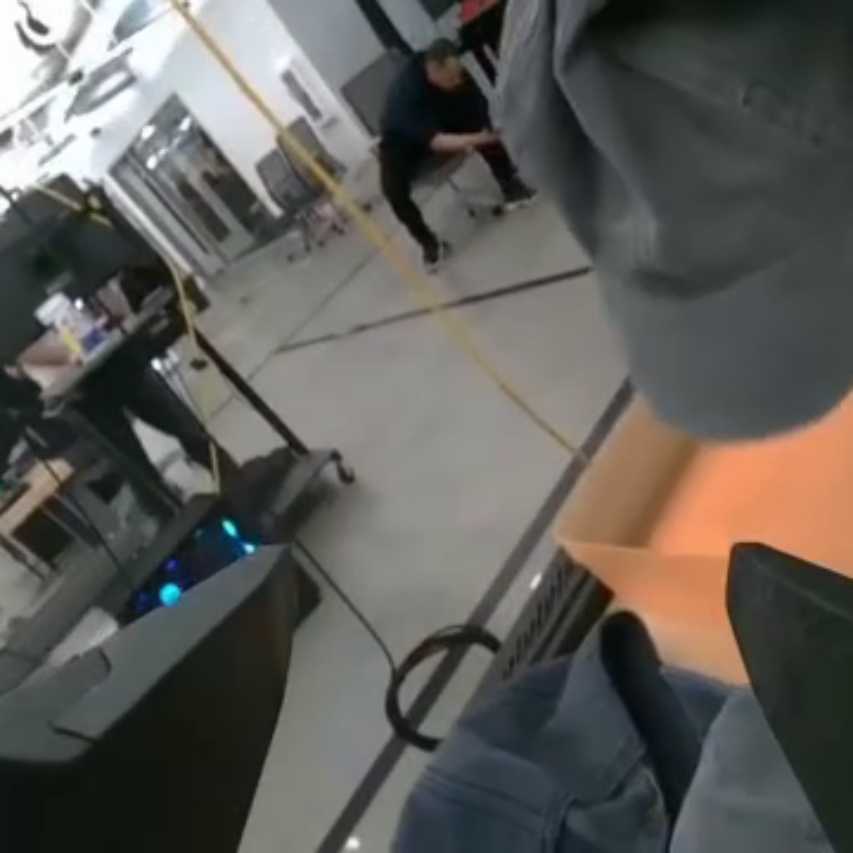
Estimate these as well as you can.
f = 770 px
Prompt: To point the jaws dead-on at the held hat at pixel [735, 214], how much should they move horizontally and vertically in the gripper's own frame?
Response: Right: 9.8 centimetres, up: 3.6 centimetres.

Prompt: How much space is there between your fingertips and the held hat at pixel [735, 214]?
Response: 21.3 centimetres.

